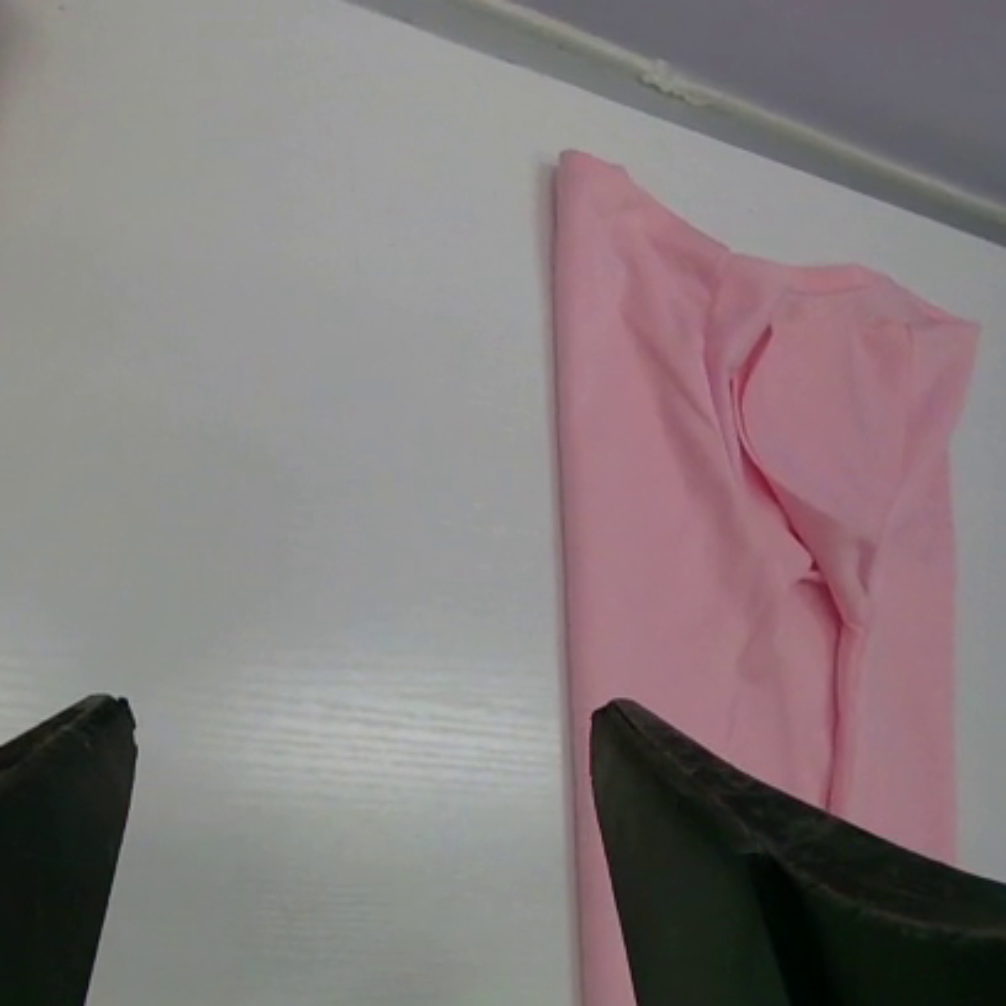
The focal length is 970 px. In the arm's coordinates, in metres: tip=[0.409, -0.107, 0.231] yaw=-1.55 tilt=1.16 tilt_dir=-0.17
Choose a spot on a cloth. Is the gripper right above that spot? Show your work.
Cloth: pixel (758, 413)
Spot straight below the gripper: (145, 780)
Gap right in the image ≈ 0.287 m
Gap up in the image ≈ 0.185 m
Image right, in the arm's axes = (cos(yaw), sin(yaw)) = (cos(-1.55), sin(-1.55)) = (0.021, -1.000)
Image up, in the arm's axes = (-sin(yaw), cos(yaw)) = (1.000, 0.021)
Move = gap right * image right + gap up * image up = 0.287 * (0.021, -1.000) + 0.185 * (1.000, 0.021) = (0.191, -0.283) m
New position = tip + move = (0.409, -0.107) + (0.191, -0.283) = (0.600, -0.390) m
Length of the move = sqrt(0.191^2 + (-0.283)^2) = 0.341 m
Lined up (within 0.02 m)? 0.341 >= 0.02, so no
